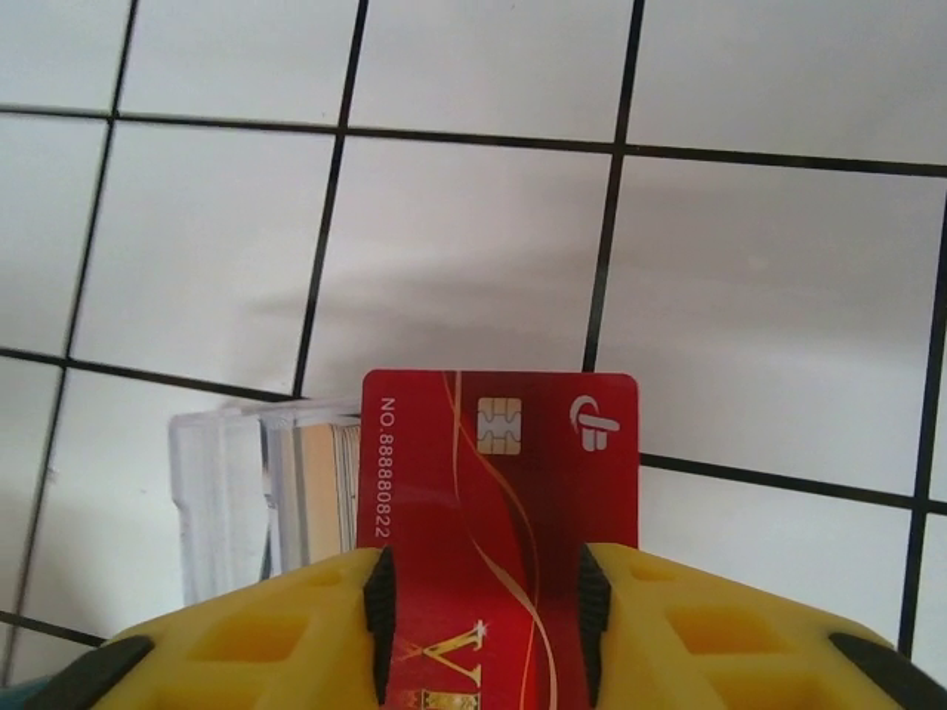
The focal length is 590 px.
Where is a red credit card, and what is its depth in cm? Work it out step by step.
Location: (494, 472)
Edge pixels: (358, 540), (637, 540)
Apparent size = 637 - 358 = 279 px
Physical size ≈ 5.3 cm
Distance = focal length * physical size / apparent size = 590 * 5.3 / 279 = 11.2 cm
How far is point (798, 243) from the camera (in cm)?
18.1
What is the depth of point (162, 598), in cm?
21.2
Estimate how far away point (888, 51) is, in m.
0.18
